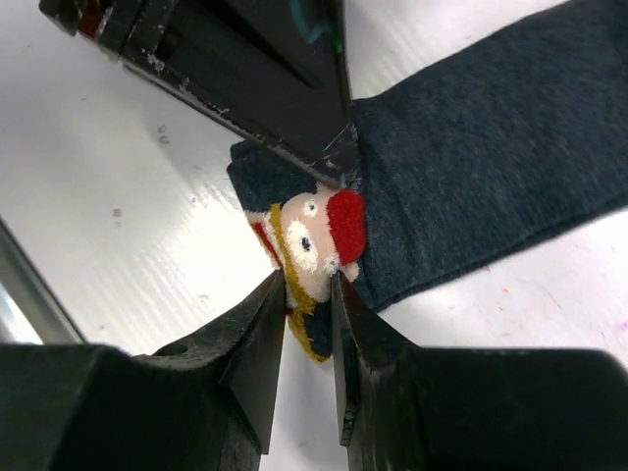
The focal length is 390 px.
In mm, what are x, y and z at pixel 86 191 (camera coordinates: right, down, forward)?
(-106, -19, 172)

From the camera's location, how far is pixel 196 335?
0.286 feet

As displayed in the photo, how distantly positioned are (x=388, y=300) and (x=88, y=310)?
0.430ft

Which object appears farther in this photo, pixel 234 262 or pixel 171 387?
pixel 234 262

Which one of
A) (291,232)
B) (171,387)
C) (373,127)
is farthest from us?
(373,127)

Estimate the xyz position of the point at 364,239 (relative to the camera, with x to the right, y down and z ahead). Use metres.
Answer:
(0.016, 0.002, 0.149)

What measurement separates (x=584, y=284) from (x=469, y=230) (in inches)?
2.00

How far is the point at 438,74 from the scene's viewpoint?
16.1cm

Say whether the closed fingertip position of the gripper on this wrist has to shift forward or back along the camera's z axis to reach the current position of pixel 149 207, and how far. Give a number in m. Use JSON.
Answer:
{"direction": "forward", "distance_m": 0.020}

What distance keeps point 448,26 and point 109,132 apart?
156 mm

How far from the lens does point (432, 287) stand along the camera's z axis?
0.16 metres

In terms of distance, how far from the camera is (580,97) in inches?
6.12

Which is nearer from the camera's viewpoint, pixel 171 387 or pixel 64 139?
pixel 171 387

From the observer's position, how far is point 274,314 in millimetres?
123

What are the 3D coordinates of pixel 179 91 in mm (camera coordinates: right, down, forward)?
(-35, -35, 94)

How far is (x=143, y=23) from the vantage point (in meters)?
0.08

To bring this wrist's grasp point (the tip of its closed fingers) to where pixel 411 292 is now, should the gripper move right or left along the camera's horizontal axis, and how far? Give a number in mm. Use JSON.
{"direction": "right", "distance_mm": 42}

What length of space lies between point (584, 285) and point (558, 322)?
0.060 ft

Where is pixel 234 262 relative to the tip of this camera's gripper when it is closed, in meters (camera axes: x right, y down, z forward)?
(-0.032, -0.006, 0.016)

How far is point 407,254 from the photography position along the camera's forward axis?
0.16 metres

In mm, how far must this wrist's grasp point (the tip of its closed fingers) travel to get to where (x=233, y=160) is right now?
58

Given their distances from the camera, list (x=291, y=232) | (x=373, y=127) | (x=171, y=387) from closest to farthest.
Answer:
(x=171, y=387), (x=291, y=232), (x=373, y=127)

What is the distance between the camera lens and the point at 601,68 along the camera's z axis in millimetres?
155

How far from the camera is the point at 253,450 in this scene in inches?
3.68

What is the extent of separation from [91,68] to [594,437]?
0.21m

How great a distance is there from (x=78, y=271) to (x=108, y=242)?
1.9cm

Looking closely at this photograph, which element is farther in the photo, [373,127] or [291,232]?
[373,127]
